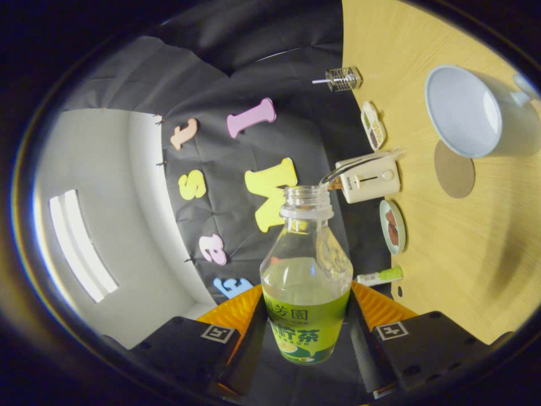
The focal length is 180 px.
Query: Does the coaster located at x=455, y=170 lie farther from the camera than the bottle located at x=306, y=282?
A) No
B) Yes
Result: B
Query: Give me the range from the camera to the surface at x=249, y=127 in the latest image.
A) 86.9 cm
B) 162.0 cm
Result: A
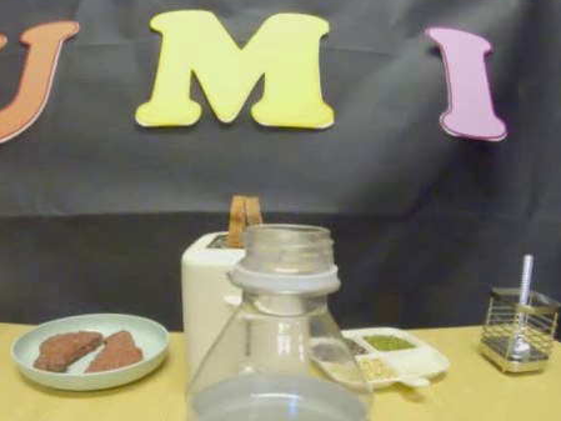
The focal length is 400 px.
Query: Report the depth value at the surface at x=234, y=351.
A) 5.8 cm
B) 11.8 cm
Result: B
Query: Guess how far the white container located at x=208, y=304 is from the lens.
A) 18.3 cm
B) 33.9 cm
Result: B
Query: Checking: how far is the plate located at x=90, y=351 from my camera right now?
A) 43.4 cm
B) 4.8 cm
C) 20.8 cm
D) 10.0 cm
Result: A
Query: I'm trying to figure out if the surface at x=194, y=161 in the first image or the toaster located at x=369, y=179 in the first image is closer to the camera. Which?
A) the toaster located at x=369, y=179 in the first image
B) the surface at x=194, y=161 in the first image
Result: A
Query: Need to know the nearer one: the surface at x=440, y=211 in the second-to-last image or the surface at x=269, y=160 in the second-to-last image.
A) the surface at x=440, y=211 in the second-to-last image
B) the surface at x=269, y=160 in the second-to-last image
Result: A
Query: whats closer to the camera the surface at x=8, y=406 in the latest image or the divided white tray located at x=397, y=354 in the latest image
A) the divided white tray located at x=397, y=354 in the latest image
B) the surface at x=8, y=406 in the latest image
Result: B
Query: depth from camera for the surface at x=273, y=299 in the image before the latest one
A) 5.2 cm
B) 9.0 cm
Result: B
